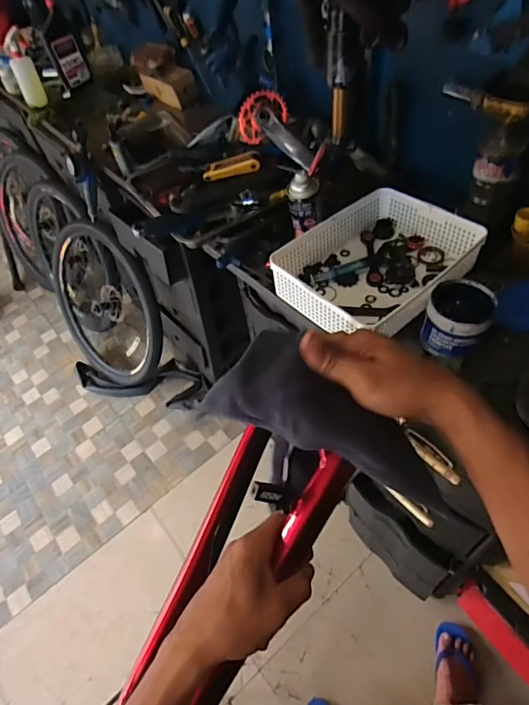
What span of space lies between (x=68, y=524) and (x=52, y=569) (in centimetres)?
15.0

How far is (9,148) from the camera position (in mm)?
2176

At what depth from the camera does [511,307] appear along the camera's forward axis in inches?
31.81

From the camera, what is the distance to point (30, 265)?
2.449 meters

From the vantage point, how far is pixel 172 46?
1370 mm

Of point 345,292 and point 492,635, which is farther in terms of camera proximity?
point 492,635

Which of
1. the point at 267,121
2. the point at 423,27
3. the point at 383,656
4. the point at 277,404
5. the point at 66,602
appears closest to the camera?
the point at 277,404

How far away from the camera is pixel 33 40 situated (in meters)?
1.797

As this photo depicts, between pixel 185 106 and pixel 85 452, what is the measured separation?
4.183 ft

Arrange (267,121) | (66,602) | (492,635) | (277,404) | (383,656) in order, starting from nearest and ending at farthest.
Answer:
1. (277,404)
2. (267,121)
3. (492,635)
4. (383,656)
5. (66,602)

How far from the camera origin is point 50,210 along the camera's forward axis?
6.723 ft

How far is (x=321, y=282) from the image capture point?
2.829ft

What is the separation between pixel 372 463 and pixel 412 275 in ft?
1.856

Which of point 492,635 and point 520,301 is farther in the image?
point 492,635

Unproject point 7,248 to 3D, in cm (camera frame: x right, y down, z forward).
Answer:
(-140.0, -56.5, 247.0)

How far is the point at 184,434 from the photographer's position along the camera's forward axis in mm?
1736

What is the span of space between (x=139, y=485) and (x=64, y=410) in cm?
50.7

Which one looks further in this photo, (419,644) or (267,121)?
(419,644)

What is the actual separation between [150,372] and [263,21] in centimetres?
113.5

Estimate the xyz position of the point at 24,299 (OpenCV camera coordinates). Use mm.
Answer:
(-1275, -280, 2408)

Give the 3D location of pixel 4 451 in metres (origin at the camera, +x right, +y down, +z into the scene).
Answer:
(-1.031, 0.393, 1.798)

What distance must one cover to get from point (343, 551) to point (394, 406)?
1209mm

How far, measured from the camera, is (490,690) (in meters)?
1.131
